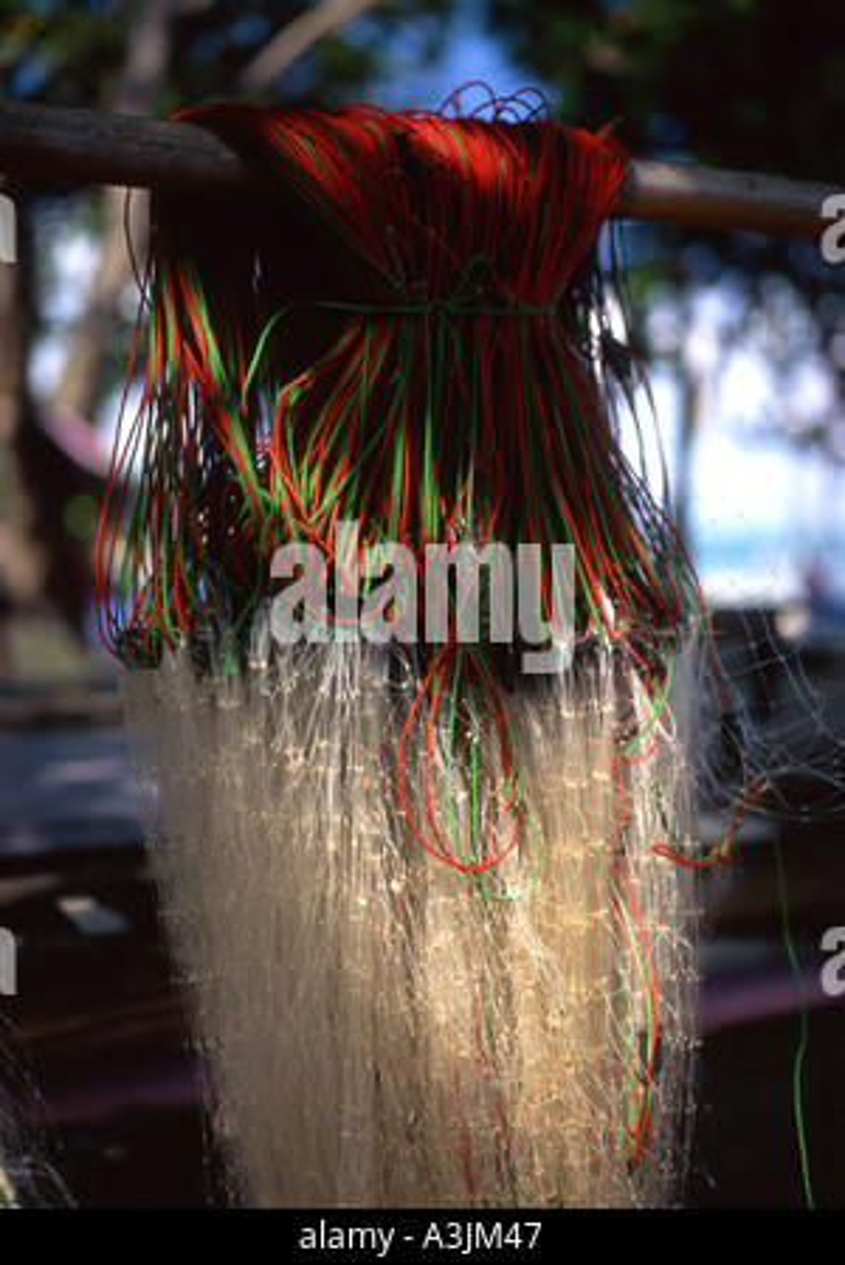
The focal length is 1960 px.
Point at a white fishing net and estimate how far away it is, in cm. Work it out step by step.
Position in the image: (421, 948)
Endpoints: (161, 666), (680, 1195)
Size in pixels = √((680 - 161)² + (1195 - 666)²) = 741 px
True size ≈ 47.3 cm
Depth = focal length · true size / size in pixels = 1960 · 47.3 / 741 = 125.1 cm
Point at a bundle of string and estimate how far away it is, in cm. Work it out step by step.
Position in the image: (412, 770)
Endpoints: (353, 111), (463, 1201)
Size in pixels = √((463 - 353)² + (1201 - 111)²) = 1096 px
True size ≈ 71.0 cm
Depth = focal length · true size / size in pixels = 1960 · 71.0 / 1096 = 127.0 cm
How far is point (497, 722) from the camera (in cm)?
126.0
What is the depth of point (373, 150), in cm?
127.1
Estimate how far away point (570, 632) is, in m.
1.266
